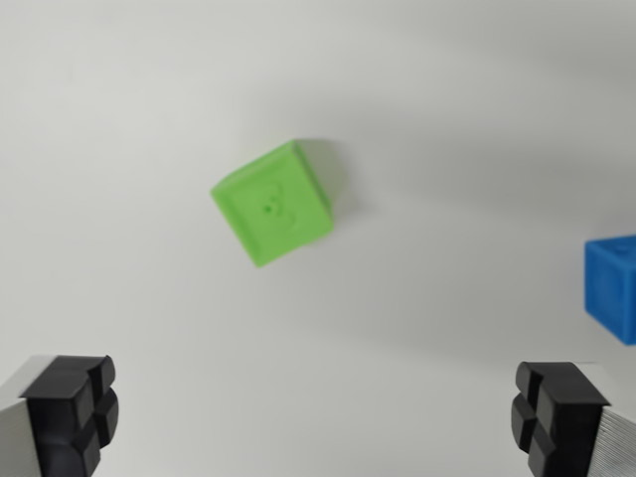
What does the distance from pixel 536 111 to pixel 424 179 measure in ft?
0.27

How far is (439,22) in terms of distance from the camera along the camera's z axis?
316 millimetres

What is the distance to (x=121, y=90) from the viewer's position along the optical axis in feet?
1.07

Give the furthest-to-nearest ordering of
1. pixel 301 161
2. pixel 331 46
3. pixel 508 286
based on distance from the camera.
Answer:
1. pixel 508 286
2. pixel 331 46
3. pixel 301 161

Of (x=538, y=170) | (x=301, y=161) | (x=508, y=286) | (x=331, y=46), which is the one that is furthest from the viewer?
(x=508, y=286)

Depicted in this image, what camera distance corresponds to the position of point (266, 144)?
337 millimetres

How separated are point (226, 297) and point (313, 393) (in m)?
0.10

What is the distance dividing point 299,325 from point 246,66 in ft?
0.60

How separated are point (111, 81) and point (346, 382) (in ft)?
0.88

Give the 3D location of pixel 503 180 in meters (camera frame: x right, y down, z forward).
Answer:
(0.120, -0.041, 0.343)

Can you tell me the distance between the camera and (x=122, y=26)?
12.48 inches

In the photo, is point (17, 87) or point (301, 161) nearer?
point (301, 161)

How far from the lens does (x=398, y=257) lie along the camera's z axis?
358 millimetres

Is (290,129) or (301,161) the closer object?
(301,161)

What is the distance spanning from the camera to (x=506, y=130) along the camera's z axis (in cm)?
33.4

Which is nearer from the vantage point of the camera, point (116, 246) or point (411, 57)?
point (411, 57)

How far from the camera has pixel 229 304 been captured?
368 mm

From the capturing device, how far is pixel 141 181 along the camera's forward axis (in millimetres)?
344

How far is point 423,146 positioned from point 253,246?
0.434 feet

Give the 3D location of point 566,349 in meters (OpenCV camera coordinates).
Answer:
(0.179, 0.081, 0.377)

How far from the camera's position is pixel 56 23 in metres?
0.32

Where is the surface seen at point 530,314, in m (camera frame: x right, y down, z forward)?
(0.149, 0.054, 0.370)

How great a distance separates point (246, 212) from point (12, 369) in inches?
9.36
